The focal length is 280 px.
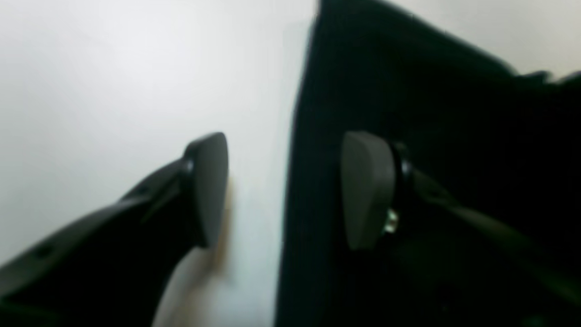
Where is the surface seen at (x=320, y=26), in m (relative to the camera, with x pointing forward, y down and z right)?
(0.153, -0.075, 0.017)

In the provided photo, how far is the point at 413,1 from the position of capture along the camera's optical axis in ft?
0.599

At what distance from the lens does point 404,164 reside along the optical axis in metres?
0.083

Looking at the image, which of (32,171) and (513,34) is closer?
(32,171)

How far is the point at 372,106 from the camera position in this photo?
15.3cm

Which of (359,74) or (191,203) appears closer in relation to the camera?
(191,203)

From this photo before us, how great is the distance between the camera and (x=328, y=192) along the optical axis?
0.455 feet

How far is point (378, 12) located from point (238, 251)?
15.2 cm

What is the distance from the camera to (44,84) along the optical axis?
120 mm

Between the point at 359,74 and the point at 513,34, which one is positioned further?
the point at 513,34

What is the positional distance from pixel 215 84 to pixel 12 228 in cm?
10.9

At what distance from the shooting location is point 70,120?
0.122 metres

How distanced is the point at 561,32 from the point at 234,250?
318mm

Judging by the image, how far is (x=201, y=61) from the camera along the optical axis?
0.140m

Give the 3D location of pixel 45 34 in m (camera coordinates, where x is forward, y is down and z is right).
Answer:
(0.120, -0.057, -0.109)

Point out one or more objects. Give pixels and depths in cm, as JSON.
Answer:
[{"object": "T-shirt", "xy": [389, 73], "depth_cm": 15.6}]

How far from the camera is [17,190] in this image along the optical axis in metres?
0.115

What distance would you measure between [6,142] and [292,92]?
130 millimetres
